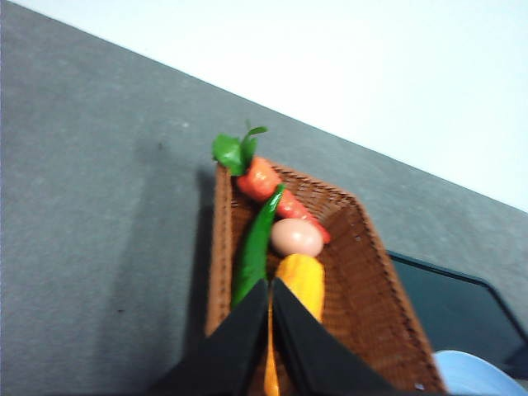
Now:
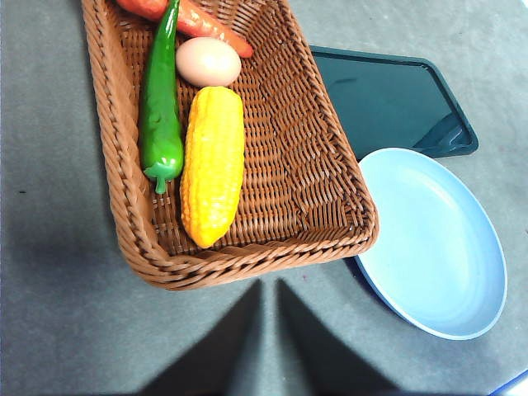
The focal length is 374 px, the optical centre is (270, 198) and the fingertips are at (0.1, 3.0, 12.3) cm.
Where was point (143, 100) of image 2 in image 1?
[241, 255]
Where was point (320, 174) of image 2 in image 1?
[392, 357]
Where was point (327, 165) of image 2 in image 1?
[399, 348]
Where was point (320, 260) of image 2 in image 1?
out of view
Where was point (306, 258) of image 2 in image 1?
out of view
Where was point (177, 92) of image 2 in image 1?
[266, 257]
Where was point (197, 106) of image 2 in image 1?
[286, 266]
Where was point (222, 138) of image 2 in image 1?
[306, 295]
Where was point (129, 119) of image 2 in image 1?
[230, 265]
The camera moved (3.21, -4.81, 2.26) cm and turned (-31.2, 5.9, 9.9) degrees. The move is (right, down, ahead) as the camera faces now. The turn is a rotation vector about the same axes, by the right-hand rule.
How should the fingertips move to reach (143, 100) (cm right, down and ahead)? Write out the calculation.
Same point in image 1: (241, 255)
Lens distortion: small
With the camera's turn undone = (241, 255) rotated by (31.2, -5.9, -9.9) degrees = (190, 52)
Parallax in y = 52 - 100 = -48 px
Pixels from centre = 52 - 198 = -146 px
Depth = (focal length × move down - pixels from centre × move ahead) / parallax = (374 × (-4.81) - (-146) × 2.26) / (-48) = (-1798.94 - (-329.96)) / (-48) = -1468.98 / (-48) = 30.6 cm
Right of the camera = (x - centre x) × depth / focal length = (143 - 270) × 30.6 / 374 = -10.4 cm
Down from the camera = (y - centre y) × depth / focal length = (100 - 198) × 30.6 / 374 = -8.0 cm
From the fingertips = (right, down, depth) - fingertips = (-10.4, -8.0, 30.6) - (0.1, 3.0, 12.3) = (-10.5, -11.0, 18.3) cm
Between the fingers? no
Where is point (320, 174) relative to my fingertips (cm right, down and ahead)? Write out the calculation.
Same point in image 1: (392, 357)
Lens distortion: small
With the camera's turn undone = (392, 357) rotated by (31.2, -5.9, -9.9) degrees = (350, 126)
Parallax in y = 126 - 174 = -48 px
Pixels from centre = 126 - 198 = -72 px
Depth = (focal length × move down - pixels from centre × move ahead) / parallax = (374 × (-4.81) - (-72) × 2.26) / (-48) = (-1798.94 - (-162.72)) / (-48) = -1636.22 / (-48) = 34.1 cm
Right of the camera = (x - centre x) × depth / focal length = (320 - 270) × 34.1 / 374 = 4.6 cm
Down from the camera = (y - centre y) × depth / focal length = (174 - 198) × 34.1 / 374 = -2.2 cm
From the fingertips = (right, down, depth) - fingertips = (4.6, -2.2, 34.1) - (0.1, 3.0, 12.3) = (4.5, -5.2, 21.8) cm
Between the fingers? no
